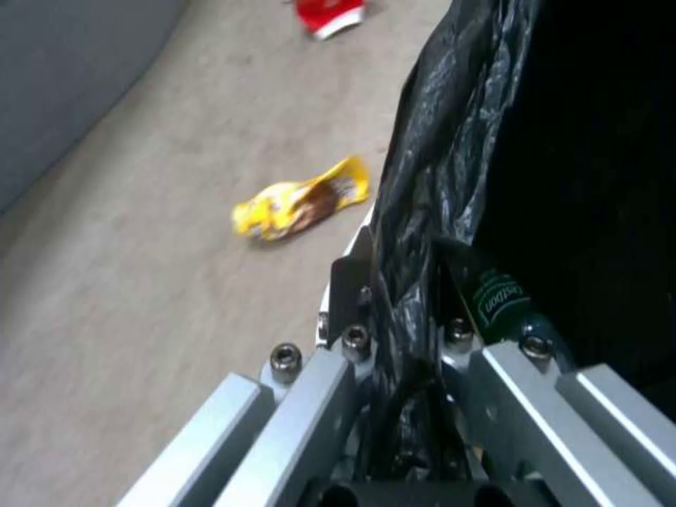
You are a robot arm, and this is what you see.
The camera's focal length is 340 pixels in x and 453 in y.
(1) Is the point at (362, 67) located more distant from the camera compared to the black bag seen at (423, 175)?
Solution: yes
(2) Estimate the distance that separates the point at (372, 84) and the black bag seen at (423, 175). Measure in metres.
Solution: around 0.508 m
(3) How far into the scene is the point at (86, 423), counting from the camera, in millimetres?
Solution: around 411 mm
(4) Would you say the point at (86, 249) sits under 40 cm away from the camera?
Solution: no
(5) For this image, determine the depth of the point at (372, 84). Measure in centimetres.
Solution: around 57.3 cm
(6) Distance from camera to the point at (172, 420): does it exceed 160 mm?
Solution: yes
